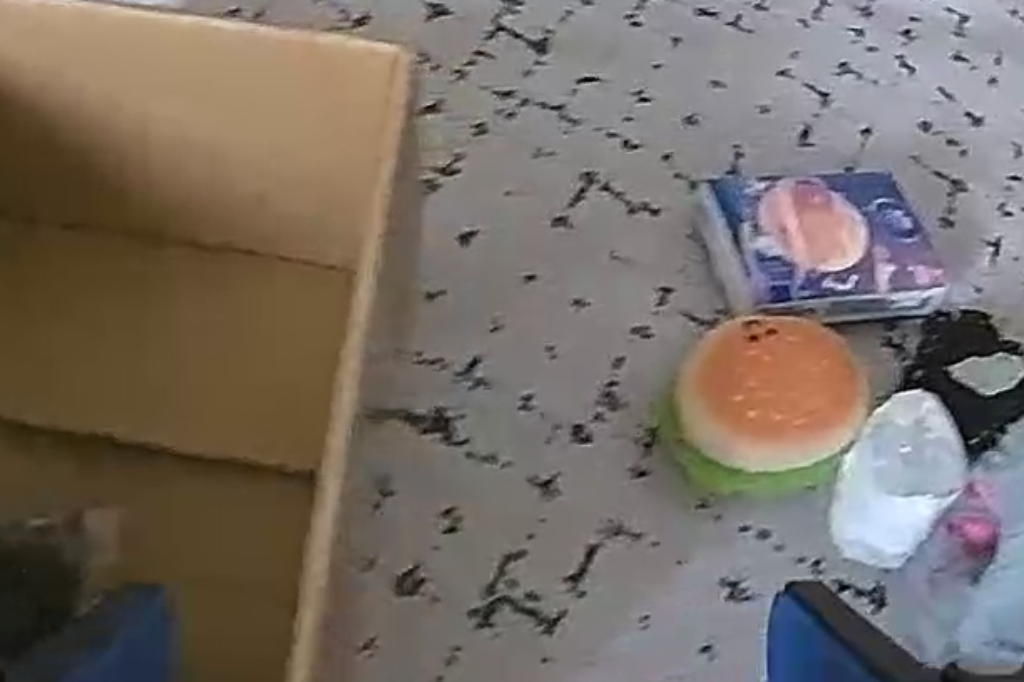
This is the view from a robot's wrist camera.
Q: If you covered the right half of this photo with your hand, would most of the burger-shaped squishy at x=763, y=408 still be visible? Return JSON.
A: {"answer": "no"}
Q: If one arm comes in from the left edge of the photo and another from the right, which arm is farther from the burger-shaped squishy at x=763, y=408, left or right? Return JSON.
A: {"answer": "left"}
